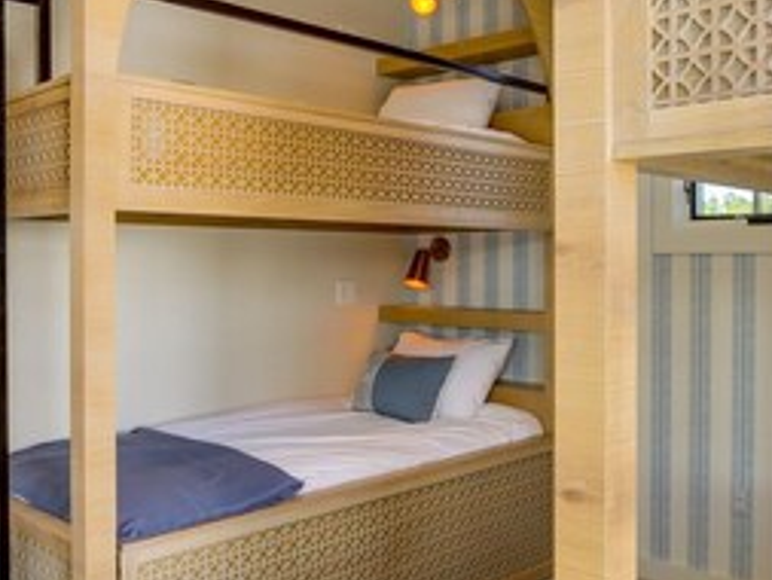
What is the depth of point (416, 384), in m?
3.834
